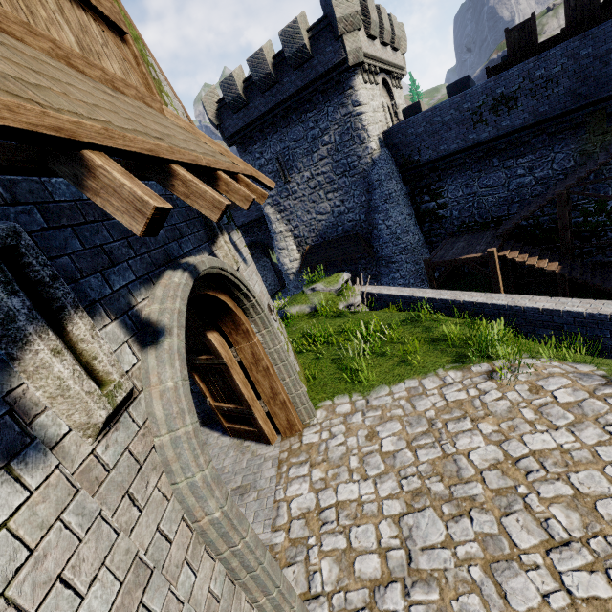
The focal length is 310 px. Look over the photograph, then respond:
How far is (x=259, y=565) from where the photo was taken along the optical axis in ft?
8.77

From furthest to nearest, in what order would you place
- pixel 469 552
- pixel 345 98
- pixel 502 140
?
1. pixel 345 98
2. pixel 502 140
3. pixel 469 552

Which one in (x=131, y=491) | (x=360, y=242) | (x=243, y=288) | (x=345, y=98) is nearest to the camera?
(x=131, y=491)

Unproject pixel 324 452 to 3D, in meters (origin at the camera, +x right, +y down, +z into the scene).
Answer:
(0.33, 2.60, 5.43)

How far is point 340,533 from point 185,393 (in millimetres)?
3219

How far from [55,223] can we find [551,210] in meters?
20.6

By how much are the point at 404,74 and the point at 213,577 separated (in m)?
30.0

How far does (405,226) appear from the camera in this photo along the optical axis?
18.8 m

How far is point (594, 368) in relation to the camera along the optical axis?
17.0 feet

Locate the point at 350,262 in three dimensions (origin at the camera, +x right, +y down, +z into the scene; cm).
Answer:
(326, -319, 2242)

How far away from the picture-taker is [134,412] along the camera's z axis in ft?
7.30

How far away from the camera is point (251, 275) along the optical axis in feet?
20.3

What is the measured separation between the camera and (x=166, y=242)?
11.5 feet

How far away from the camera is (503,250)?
14.3m

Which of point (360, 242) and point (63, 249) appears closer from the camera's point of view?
point (63, 249)

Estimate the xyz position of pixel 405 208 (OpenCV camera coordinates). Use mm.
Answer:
(6164, -5987, 18875)

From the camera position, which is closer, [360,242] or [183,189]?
[183,189]

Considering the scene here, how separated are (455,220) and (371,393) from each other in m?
16.7

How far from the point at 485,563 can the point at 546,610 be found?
1.79ft

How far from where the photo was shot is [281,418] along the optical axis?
19.7 feet

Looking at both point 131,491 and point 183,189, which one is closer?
point 131,491

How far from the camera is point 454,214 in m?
19.0

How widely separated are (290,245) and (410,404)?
772 inches
